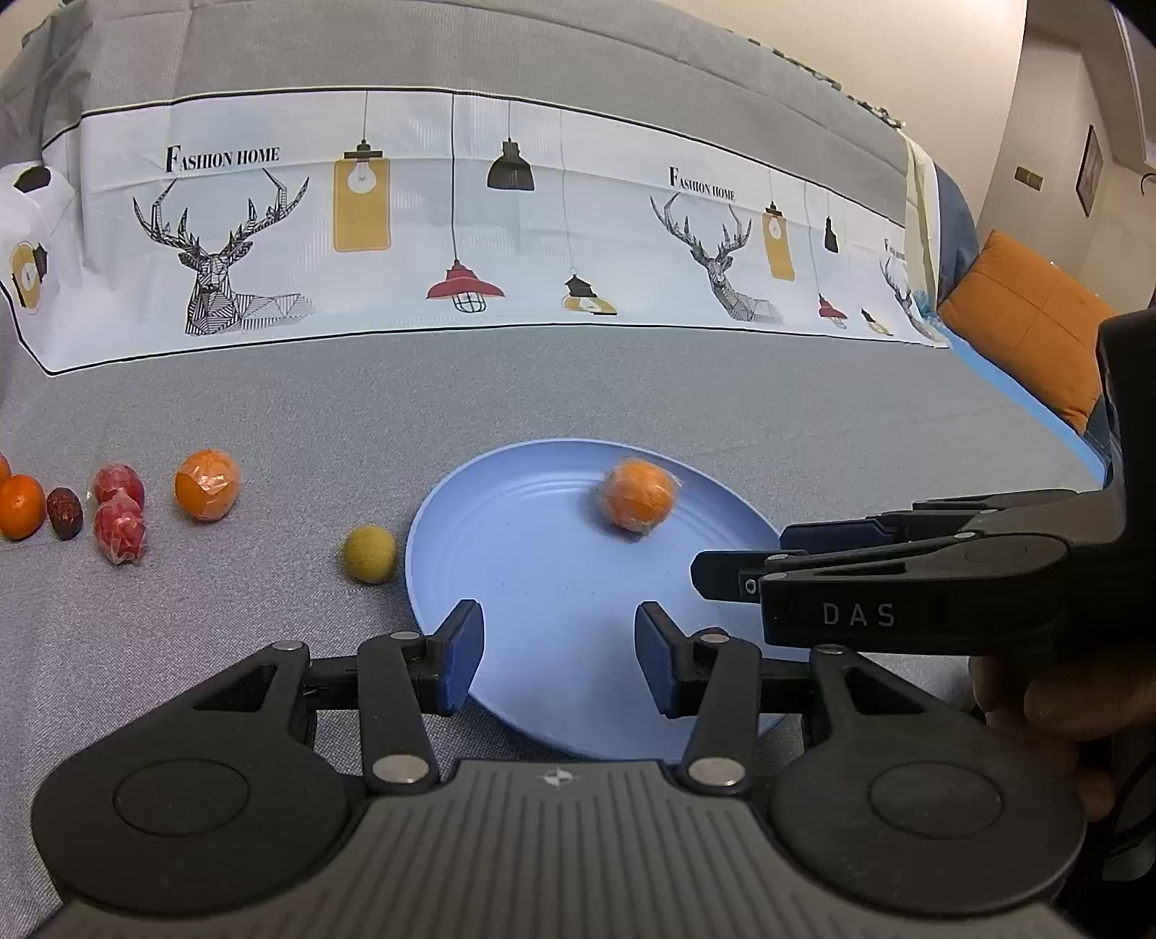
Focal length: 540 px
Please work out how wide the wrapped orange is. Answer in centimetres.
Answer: About 4.0 centimeters, judging by the image.
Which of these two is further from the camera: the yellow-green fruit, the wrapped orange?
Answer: The wrapped orange.
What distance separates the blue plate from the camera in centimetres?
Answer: Its depth is about 28.5 centimeters.
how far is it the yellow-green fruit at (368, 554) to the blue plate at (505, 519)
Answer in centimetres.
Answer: Around 7.9 centimeters, point to point.
